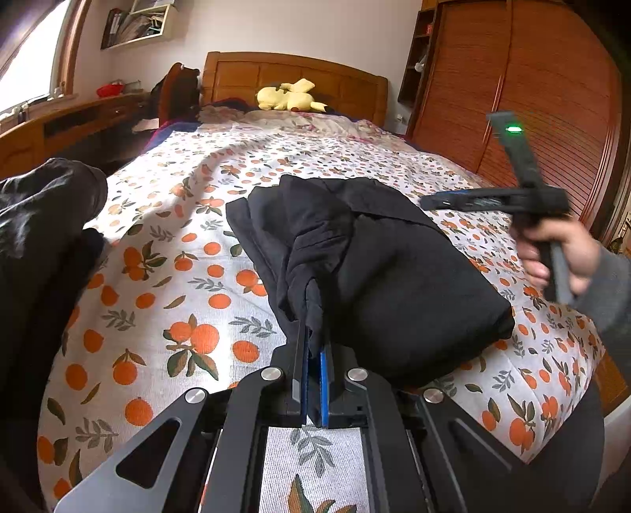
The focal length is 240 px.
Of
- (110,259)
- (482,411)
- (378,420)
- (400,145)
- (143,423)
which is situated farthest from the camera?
(400,145)

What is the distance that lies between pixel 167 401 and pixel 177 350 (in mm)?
43

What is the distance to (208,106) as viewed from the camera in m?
1.199

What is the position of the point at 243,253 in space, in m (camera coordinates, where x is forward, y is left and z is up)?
(0.276, 0.082, 0.013)

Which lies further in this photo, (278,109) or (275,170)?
(278,109)

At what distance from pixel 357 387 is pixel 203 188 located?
0.413m

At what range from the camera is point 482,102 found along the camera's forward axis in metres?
0.889

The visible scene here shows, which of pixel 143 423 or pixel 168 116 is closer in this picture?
pixel 143 423

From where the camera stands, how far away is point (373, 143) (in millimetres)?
1235

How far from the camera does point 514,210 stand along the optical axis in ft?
0.503

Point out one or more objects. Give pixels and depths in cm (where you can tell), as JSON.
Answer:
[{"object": "yellow plush toy", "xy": [290, 97], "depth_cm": 137.3}, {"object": "black garment", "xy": [394, 272]}, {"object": "wooden wardrobe", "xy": [532, 99]}, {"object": "orange-print bed cover", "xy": [166, 276], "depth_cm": 21.7}]

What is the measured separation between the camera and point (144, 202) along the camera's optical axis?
0.334 m

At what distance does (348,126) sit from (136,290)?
1556 mm

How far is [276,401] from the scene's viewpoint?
0.229 feet

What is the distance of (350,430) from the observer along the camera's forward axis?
124 millimetres

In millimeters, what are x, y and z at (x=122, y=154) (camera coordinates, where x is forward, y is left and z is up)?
(766, 880, 504)

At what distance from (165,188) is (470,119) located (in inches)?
60.66

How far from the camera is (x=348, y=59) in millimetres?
1461
